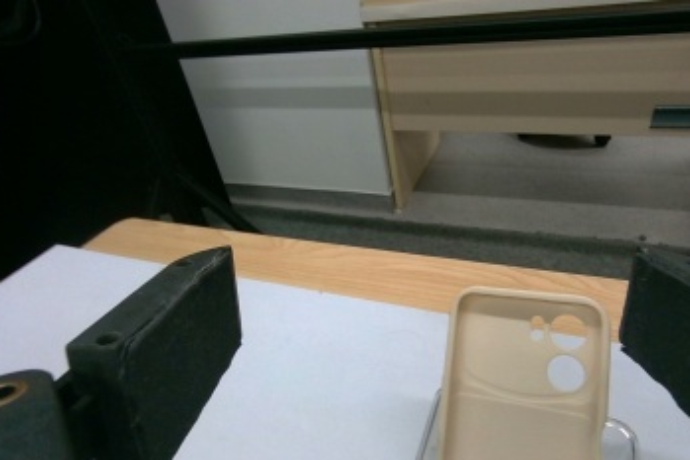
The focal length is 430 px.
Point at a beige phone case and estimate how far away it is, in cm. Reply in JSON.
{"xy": [522, 409], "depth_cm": 22.2}
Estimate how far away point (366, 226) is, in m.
1.623
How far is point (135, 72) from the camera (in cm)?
129.6
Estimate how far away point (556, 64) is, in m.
1.165
